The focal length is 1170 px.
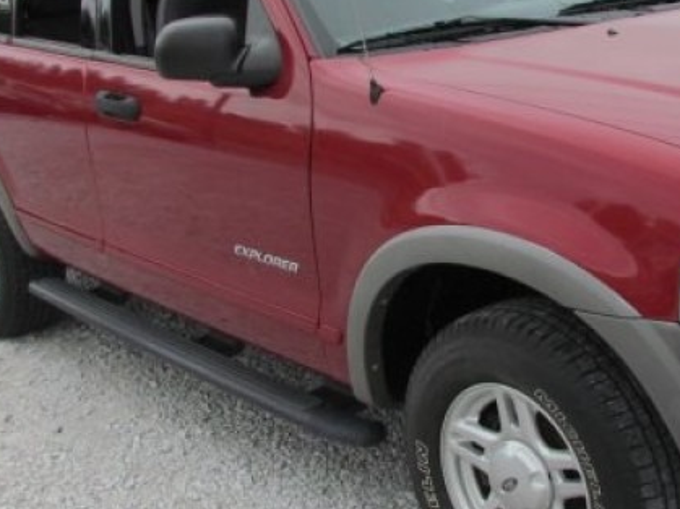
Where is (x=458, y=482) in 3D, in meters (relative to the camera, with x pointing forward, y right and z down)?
(2.88, 0.29, 0.56)

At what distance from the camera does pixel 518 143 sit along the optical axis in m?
2.50

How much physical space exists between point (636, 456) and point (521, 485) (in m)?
0.38

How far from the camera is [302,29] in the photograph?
3095 mm

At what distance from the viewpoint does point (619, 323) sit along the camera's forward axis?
2295 millimetres

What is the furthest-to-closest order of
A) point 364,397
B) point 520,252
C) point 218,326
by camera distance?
point 218,326 > point 364,397 > point 520,252

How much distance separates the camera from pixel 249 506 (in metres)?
3.54

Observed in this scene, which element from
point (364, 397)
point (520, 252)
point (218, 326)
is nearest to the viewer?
point (520, 252)

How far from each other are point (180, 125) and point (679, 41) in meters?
1.45

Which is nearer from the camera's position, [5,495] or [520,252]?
[520,252]

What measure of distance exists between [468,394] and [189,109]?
49.5 inches

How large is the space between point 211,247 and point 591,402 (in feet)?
4.80

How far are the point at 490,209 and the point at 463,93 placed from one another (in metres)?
0.34

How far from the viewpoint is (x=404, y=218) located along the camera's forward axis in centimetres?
275

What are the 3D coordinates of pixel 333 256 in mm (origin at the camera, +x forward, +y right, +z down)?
(3021, -14, 6)

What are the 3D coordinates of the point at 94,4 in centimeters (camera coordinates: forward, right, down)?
(391, -80, -83)

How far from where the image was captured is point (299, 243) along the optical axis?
3142 millimetres

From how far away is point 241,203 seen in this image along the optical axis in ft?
10.9

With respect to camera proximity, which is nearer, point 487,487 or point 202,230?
point 487,487

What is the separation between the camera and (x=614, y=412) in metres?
2.39

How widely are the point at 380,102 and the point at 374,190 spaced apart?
21 cm

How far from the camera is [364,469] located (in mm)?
3696

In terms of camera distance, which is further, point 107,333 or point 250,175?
point 107,333
